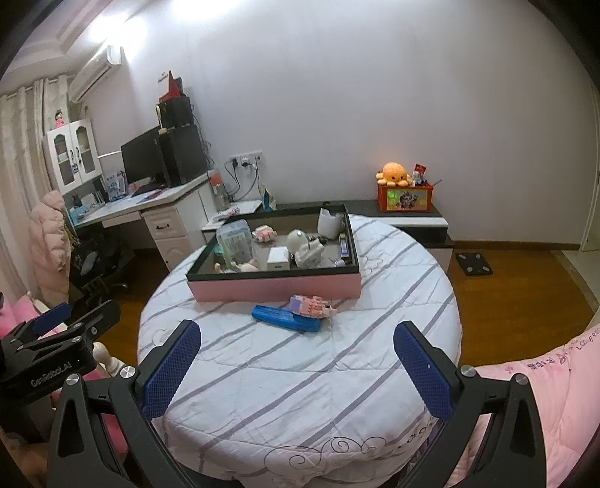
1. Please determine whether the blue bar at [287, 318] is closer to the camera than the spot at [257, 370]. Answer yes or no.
no
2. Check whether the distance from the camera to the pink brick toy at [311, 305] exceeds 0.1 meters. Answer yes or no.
yes
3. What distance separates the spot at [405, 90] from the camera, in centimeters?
101.9 centimeters
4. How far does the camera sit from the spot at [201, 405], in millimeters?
218 millimeters
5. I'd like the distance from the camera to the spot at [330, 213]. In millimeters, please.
515 millimeters
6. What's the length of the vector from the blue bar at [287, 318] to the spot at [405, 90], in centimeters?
147.3 centimeters
